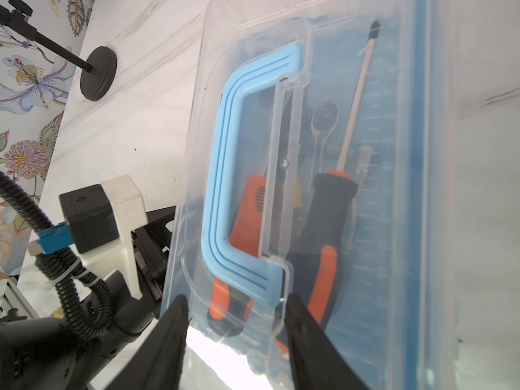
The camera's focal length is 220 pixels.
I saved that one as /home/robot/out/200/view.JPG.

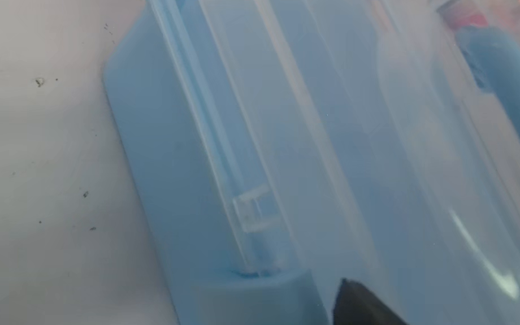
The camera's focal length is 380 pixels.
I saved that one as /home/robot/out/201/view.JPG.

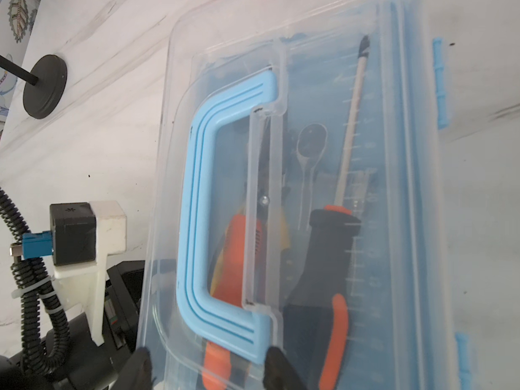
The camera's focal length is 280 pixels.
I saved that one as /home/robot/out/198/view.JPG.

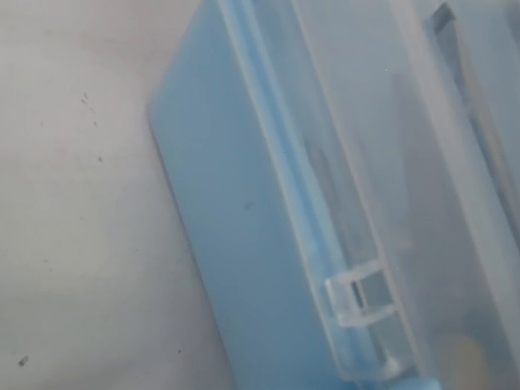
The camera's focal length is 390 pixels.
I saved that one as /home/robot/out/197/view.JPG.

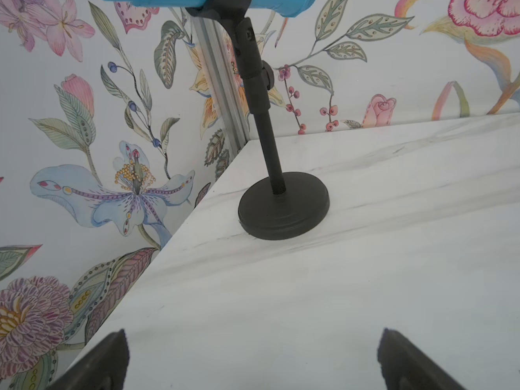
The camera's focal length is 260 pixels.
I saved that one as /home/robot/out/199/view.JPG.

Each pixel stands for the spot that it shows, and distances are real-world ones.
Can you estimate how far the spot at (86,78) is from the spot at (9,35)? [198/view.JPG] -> The distance separating the spot at (9,35) and the spot at (86,78) is roughly 32.8 centimetres.
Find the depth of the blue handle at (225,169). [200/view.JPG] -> The blue handle at (225,169) has a depth from the camera of 12.9 centimetres.
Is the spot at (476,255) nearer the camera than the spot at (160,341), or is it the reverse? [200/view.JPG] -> Of the spot at (476,255) and the spot at (160,341), nearest the camera position is the spot at (160,341).
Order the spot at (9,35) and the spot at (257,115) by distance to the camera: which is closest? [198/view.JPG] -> Of the spot at (9,35) and the spot at (257,115), nearest the camera position is the spot at (257,115).
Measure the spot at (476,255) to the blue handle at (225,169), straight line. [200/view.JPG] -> distance from the spot at (476,255) to the blue handle at (225,169) is roughly 19.4 centimetres
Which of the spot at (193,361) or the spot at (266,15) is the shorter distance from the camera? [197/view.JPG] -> In the comparison between the spot at (193,361) and the spot at (266,15), the closer to the camera is the spot at (266,15).
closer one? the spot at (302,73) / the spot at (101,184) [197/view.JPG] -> Measured from the camera, the closer of the spot at (302,73) and the spot at (101,184) is the spot at (302,73).
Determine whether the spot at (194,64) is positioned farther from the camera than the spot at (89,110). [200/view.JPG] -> Nope.
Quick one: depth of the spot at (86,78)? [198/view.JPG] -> The spot at (86,78) lies at roughly 42.2 centimetres from the camera.
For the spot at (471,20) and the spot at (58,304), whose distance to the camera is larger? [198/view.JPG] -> Between the spot at (471,20) and the spot at (58,304), the object deeper in the scene is the spot at (471,20).
